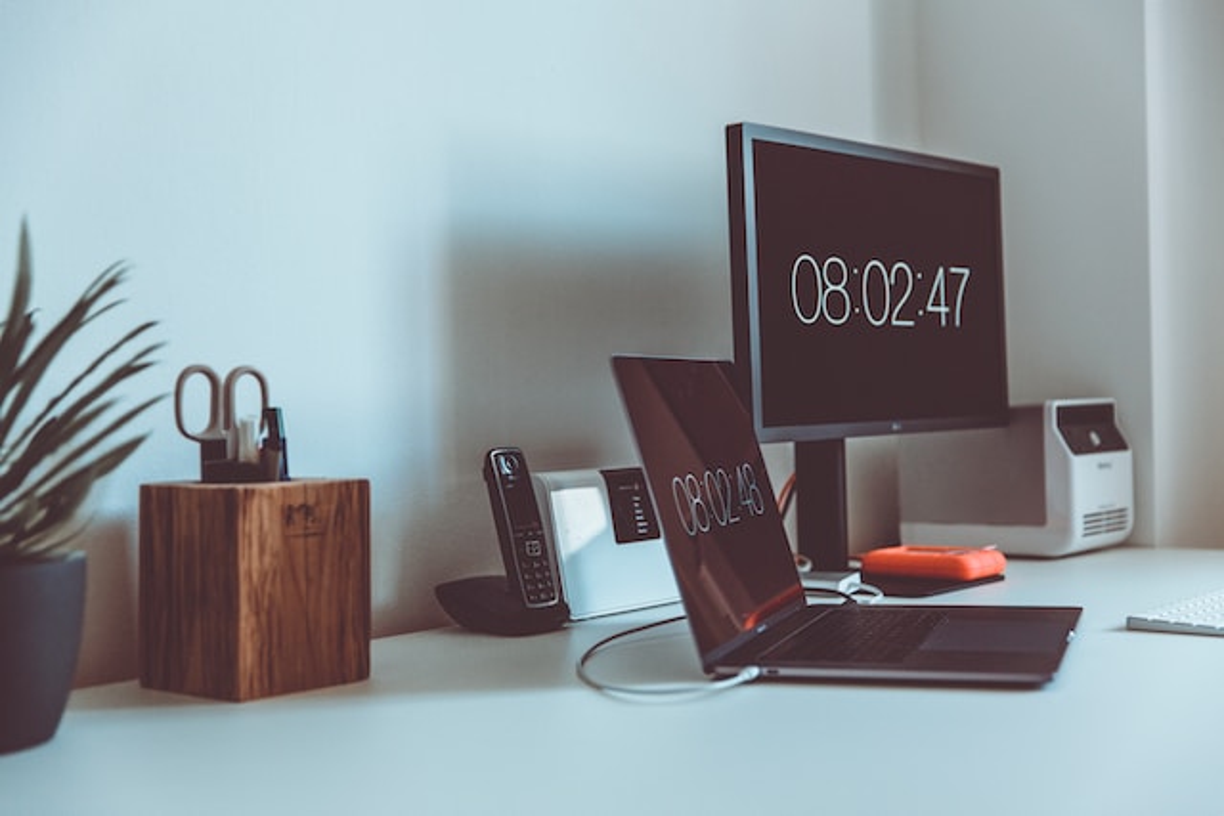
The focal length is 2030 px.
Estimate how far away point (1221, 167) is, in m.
2.155
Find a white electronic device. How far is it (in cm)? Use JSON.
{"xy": [1022, 482], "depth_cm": 198.7}
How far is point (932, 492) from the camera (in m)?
2.068
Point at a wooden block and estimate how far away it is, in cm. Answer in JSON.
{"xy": [253, 587], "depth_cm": 131.5}
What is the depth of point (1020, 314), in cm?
216.4
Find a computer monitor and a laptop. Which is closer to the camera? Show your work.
Computer monitor: at (861, 304), depth: about 179.2 cm
Laptop: at (765, 572), depth: about 149.1 cm
Depths: 149.1 < 179.2
Closer: laptop
